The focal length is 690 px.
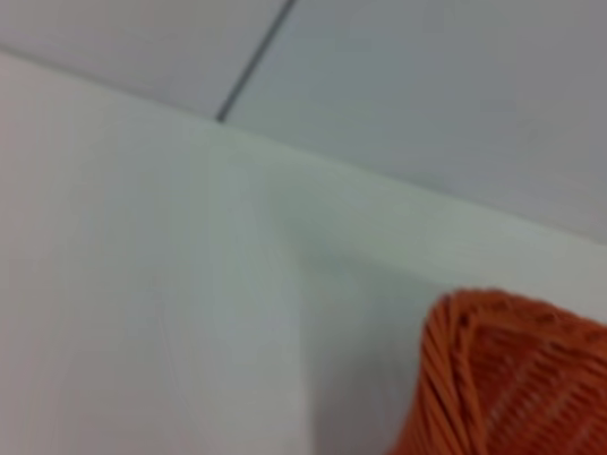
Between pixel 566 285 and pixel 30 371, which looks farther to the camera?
pixel 566 285

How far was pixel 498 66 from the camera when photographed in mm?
342

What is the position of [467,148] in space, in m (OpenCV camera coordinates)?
(0.093, -0.045, 0.396)

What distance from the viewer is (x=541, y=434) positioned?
313 mm

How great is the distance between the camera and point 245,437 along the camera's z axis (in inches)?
10.26

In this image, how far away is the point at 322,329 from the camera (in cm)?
31.2

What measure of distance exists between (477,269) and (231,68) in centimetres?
18.2

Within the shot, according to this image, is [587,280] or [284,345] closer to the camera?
[284,345]

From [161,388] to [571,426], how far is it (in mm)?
182

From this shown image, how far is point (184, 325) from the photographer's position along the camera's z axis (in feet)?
0.90

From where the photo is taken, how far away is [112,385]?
0.805ft

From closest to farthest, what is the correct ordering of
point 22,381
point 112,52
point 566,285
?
point 22,381 → point 112,52 → point 566,285

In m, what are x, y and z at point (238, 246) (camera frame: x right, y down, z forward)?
(-0.030, 0.009, 0.315)

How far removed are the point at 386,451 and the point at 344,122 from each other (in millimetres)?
169

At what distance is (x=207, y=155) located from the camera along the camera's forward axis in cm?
33.9

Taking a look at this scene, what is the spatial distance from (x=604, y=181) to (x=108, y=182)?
0.30 m

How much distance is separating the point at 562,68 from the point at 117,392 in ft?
0.85

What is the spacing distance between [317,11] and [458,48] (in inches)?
2.83

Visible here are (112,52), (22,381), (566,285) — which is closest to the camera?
(22,381)

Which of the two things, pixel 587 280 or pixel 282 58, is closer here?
pixel 282 58

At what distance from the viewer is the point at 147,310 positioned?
0.27 meters

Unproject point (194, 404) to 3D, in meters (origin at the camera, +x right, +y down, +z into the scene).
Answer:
(-0.041, 0.066, 0.258)

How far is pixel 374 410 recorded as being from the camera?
0.30 metres
